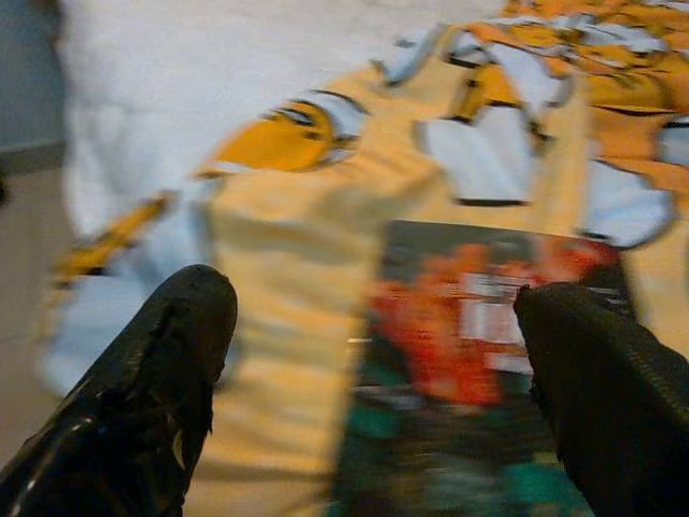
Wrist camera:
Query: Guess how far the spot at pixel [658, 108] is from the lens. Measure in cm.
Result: 44.8 cm.
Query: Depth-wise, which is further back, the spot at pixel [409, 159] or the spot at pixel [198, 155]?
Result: The spot at pixel [198, 155] is further.
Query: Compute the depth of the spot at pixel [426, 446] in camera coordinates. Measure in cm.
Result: About 18.5 cm.
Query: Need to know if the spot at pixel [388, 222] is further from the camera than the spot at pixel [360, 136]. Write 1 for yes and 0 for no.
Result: 0
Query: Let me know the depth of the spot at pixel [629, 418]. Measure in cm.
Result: I'd estimate 6.6 cm.
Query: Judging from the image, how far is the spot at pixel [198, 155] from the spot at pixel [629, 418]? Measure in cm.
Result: Estimated: 40.0 cm.
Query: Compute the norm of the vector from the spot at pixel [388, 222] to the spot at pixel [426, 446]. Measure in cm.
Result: Somewhere around 13.2 cm.
